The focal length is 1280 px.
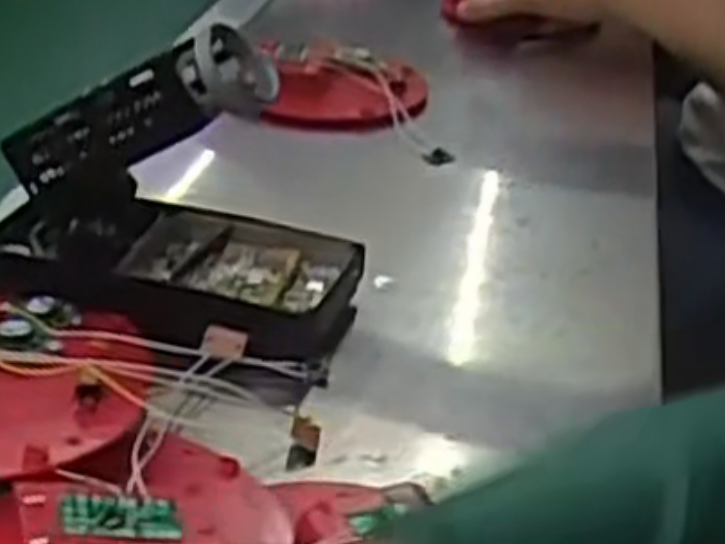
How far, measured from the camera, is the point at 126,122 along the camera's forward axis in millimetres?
556

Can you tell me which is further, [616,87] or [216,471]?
[616,87]

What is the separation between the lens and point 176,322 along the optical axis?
0.54 metres

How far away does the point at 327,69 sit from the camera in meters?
0.84

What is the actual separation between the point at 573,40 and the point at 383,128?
232mm

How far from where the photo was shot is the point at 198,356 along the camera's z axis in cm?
52.6

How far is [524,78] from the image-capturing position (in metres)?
0.91

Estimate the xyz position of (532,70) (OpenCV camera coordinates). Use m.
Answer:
(0.120, -0.142, 0.912)

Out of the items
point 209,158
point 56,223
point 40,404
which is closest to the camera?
point 40,404

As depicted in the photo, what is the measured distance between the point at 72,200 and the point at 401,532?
40.9cm

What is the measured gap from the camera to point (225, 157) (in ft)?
2.79

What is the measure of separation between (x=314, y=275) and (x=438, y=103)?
28.2 centimetres

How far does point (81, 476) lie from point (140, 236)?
0.676ft

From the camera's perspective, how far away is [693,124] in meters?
1.01

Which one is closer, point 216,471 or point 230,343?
point 216,471

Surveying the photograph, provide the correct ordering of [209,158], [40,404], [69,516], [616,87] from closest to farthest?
[69,516] → [40,404] → [209,158] → [616,87]

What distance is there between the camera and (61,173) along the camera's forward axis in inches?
22.51

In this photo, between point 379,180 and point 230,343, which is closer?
point 230,343

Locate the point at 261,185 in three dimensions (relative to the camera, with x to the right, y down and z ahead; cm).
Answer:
(-7.1, -6.0, 89.3)

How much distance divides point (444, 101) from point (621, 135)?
0.554 ft

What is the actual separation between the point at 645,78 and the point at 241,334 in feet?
1.79

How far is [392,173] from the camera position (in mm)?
868

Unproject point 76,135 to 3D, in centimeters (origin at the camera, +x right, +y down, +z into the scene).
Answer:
(-12.6, -6.0, 56.3)
